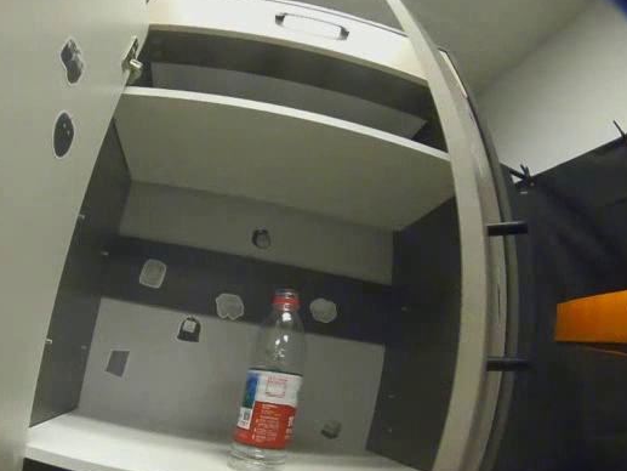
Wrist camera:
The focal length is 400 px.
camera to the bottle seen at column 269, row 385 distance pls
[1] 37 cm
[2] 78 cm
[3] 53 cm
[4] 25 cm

1

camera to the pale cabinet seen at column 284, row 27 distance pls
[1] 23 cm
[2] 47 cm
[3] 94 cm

2

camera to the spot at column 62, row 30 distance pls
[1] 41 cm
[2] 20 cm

2

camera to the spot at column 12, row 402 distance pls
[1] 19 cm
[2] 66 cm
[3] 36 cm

1

